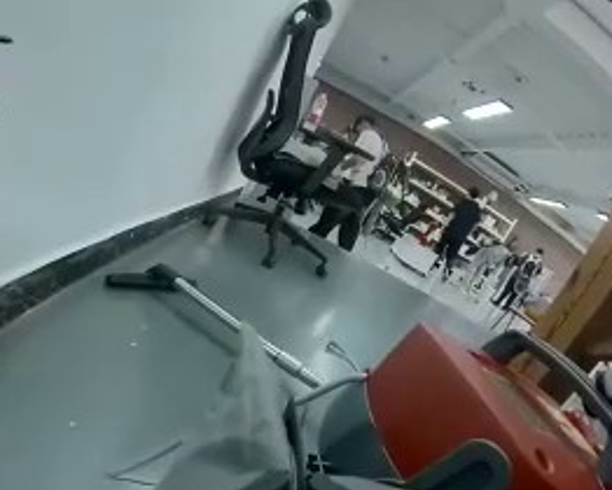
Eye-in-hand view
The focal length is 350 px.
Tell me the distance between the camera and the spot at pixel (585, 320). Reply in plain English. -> I'd say 788 mm.
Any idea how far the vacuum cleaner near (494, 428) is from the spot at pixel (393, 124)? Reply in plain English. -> 5976 mm or so.
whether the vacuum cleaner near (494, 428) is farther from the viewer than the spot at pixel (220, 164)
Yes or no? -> No
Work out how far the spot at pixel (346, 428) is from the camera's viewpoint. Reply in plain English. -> 216 mm.
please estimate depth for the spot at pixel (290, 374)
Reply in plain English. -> It's roughly 792 mm from the lens.
